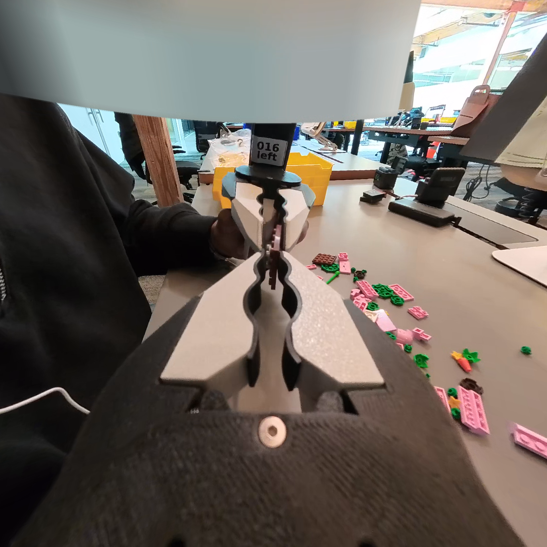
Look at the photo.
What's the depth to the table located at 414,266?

372 mm

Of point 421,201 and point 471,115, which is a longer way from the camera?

point 471,115

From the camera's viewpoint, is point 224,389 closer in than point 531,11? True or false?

true

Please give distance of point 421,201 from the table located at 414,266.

383 mm

